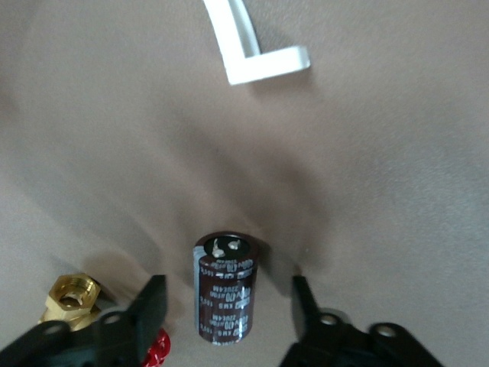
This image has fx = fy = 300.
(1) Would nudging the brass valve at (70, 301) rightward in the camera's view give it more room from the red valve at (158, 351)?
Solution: No.
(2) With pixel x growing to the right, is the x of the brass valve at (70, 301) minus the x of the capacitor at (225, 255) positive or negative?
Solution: Negative.
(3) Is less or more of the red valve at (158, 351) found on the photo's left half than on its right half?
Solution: More.
